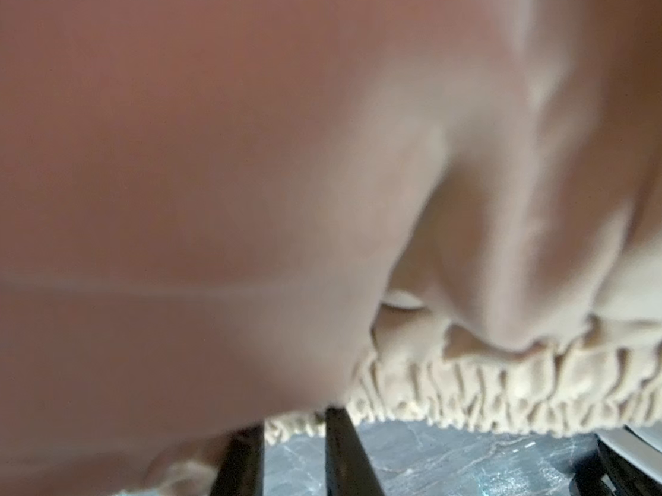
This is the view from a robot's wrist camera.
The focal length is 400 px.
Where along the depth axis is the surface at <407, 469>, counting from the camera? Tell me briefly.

The distance between the lens and the surface at <407, 469> is 15.4 centimetres.

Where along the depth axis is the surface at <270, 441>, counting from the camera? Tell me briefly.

The distance between the lens and the surface at <270, 441> is 10.8 centimetres.

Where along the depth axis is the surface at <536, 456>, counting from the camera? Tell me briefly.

The distance between the lens and the surface at <536, 456> is 18.0 centimetres.

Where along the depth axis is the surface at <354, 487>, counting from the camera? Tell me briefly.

The distance between the lens and the surface at <354, 487> is 7.4 centimetres.

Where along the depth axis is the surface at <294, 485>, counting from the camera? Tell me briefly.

The distance between the lens and the surface at <294, 485> is 13.8 centimetres.

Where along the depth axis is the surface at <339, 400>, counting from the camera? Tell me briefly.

The distance between the lens and the surface at <339, 400> is 10.7 centimetres.

